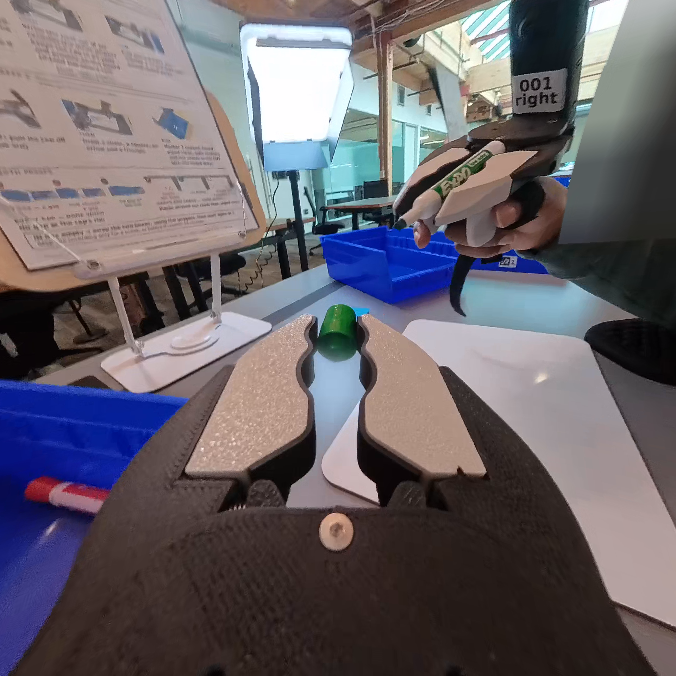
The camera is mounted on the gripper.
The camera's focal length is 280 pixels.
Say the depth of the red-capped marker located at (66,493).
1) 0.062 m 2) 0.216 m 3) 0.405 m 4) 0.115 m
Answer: 2)
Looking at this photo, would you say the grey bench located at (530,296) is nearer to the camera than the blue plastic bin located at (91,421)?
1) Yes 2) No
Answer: 2)
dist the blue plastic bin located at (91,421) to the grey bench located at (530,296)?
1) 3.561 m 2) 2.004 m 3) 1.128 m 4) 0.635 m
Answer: 4)
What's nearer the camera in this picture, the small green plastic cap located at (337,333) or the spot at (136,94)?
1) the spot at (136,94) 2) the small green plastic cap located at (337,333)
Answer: 2)
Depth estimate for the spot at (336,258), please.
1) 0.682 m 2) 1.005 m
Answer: 1)
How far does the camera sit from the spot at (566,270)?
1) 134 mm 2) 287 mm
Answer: 2)
